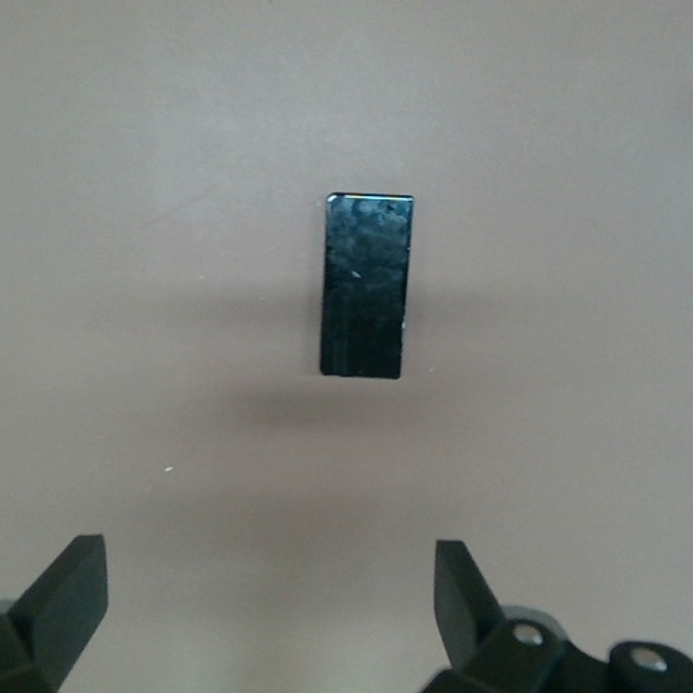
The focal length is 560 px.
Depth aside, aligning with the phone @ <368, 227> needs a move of 61 mm right and 125 mm up.
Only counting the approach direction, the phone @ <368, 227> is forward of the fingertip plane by 320 mm.
